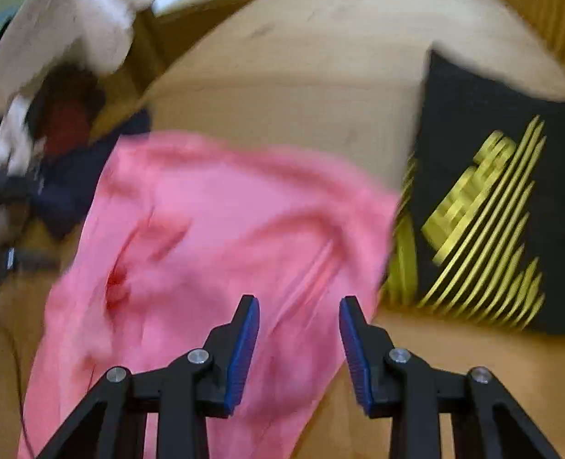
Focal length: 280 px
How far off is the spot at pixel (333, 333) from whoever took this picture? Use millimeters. I'd estimate 139 mm.
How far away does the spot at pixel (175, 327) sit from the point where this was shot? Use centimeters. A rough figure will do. It's 15 cm away.
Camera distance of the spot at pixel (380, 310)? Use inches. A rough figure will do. Close to 6 in.
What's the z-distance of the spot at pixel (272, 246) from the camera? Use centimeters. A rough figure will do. 17 cm, roughly.
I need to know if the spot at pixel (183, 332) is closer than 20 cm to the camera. Yes
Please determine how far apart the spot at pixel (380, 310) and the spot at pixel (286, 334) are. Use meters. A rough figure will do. roughly 0.05 m
